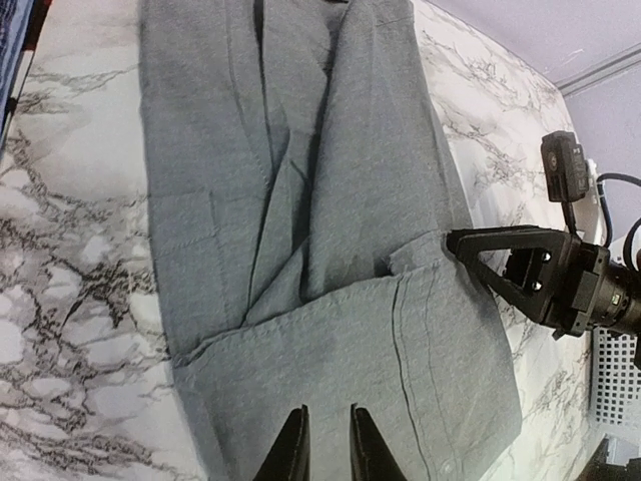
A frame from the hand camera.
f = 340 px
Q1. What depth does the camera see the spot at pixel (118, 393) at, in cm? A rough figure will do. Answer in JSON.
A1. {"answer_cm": 13}

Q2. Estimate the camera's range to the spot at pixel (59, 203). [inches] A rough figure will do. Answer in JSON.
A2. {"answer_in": 5}

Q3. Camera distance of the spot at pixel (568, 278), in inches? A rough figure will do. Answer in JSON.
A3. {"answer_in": 8}

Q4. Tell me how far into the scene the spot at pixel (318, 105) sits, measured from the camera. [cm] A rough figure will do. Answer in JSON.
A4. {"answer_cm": 20}

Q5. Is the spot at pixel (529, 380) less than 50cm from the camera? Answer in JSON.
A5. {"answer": true}

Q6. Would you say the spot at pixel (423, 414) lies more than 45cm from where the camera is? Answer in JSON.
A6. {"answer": false}

